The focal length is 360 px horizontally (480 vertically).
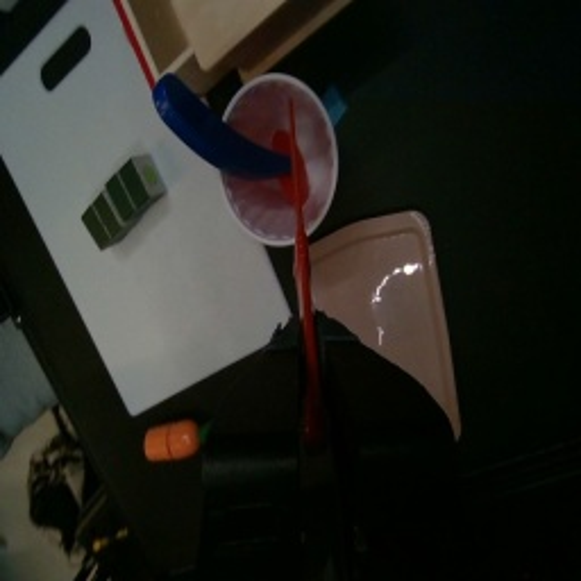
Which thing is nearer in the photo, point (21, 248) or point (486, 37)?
point (486, 37)

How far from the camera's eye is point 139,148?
427 millimetres

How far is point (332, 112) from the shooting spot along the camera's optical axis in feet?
1.225

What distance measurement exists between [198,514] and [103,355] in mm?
213

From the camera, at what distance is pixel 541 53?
0.330 m

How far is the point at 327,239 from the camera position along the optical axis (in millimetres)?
390

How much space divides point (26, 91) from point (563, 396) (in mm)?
689

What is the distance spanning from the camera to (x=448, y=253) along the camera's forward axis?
375 mm

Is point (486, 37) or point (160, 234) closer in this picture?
point (486, 37)

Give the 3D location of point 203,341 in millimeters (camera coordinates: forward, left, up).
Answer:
(452, 114, -48)

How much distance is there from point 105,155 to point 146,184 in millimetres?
88

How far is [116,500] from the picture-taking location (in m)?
0.518

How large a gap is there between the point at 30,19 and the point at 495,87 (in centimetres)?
52.8

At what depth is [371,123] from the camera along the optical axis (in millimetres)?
367

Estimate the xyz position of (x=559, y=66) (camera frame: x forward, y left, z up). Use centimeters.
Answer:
(33.0, -25.0, 15.7)

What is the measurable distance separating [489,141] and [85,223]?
451 mm

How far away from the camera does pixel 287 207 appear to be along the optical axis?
1.172 feet

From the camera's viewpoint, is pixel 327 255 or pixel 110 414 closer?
pixel 327 255

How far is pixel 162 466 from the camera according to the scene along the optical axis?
496 millimetres

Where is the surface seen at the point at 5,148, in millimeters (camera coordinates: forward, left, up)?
(463, 378, 141)

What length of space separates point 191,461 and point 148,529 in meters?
0.118
